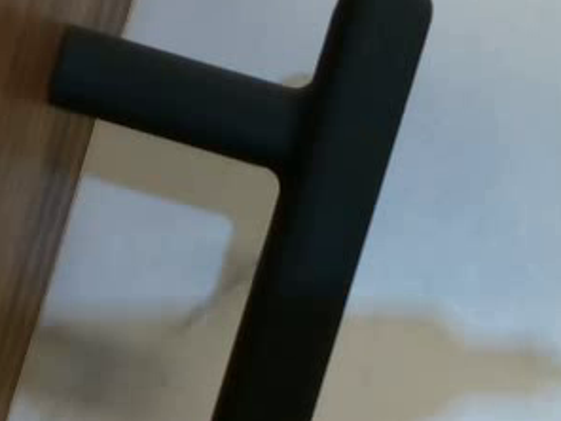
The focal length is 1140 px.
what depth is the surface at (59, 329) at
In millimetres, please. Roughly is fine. 246 mm
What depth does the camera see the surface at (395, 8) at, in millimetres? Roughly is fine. 171 mm
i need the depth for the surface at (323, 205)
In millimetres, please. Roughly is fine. 169 mm
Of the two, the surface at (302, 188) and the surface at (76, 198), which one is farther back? The surface at (76, 198)
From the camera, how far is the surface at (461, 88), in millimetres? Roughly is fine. 253 mm
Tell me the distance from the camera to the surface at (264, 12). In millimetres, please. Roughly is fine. 254 mm
